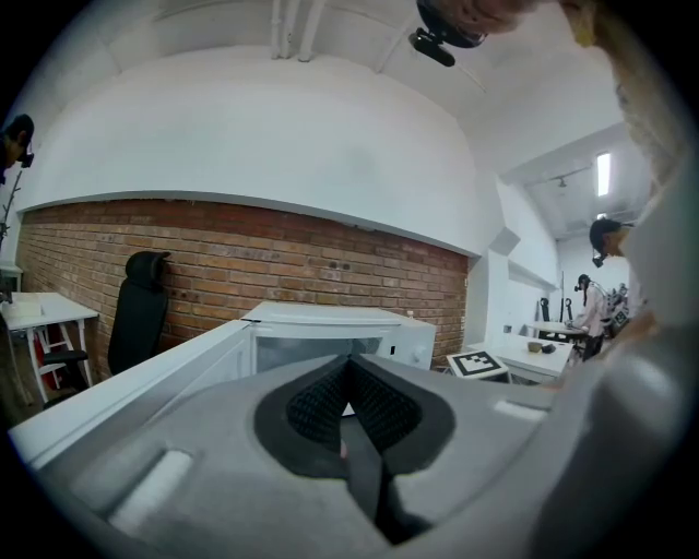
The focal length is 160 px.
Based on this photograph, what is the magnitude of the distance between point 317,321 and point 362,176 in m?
0.78

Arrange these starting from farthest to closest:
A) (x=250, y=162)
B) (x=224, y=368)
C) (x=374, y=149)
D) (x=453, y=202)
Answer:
(x=453, y=202)
(x=374, y=149)
(x=250, y=162)
(x=224, y=368)

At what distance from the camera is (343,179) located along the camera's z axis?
746 mm

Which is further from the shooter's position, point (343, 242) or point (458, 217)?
point (458, 217)

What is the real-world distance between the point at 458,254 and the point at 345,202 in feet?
3.33

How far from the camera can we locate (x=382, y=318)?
0.42 meters

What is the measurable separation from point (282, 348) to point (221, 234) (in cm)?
61.4

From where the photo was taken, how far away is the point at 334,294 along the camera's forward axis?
0.85 metres

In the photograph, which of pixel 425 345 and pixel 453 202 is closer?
pixel 425 345

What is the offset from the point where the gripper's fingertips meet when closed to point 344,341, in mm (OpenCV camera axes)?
(-28, 190, 484)

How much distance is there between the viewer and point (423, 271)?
1.05 metres

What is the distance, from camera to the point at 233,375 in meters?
0.20

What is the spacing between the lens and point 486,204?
1052 mm

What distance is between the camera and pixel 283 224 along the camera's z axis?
0.77 meters

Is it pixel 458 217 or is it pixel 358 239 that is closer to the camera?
pixel 358 239

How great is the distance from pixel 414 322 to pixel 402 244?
691mm

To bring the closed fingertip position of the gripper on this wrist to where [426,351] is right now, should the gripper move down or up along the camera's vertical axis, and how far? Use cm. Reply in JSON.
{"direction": "down", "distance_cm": 13.5}

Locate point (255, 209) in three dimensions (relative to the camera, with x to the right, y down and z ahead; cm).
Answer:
(-47.3, -33.7, 72.3)

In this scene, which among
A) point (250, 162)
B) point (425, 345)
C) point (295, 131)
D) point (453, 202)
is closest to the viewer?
point (425, 345)

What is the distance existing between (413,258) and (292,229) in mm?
751

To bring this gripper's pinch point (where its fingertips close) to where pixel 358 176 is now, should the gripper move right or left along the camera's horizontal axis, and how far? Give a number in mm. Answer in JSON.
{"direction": "right", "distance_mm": 38}

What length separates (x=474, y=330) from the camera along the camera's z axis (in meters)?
1.09

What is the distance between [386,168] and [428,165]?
0.40 metres

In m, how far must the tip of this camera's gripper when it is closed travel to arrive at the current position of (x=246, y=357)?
0.26

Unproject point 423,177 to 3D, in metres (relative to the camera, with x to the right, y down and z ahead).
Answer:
(0.479, -0.650, 0.931)

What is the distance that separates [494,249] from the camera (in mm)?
1077

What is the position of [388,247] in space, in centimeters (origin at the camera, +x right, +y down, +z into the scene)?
(23.1, -17.6, 96.7)
